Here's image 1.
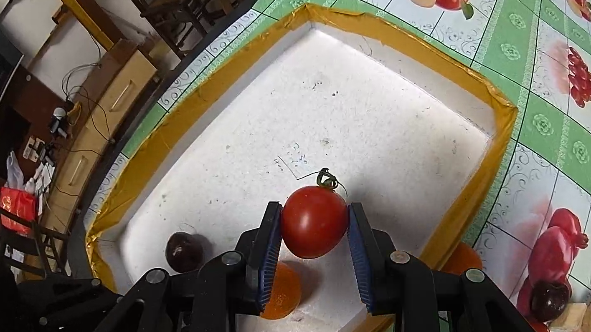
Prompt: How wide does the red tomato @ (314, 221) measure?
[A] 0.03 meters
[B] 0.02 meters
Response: [A] 0.03 meters

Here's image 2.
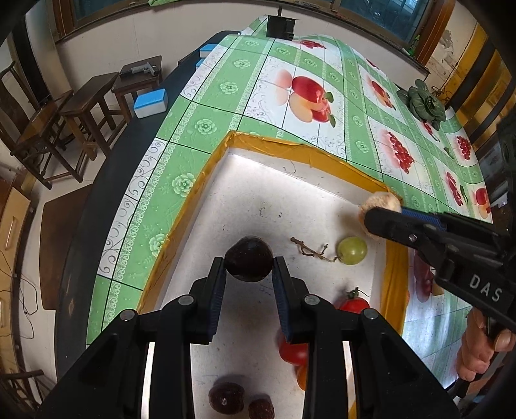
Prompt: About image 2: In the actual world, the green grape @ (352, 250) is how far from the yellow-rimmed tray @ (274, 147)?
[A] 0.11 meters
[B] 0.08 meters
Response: [A] 0.11 meters

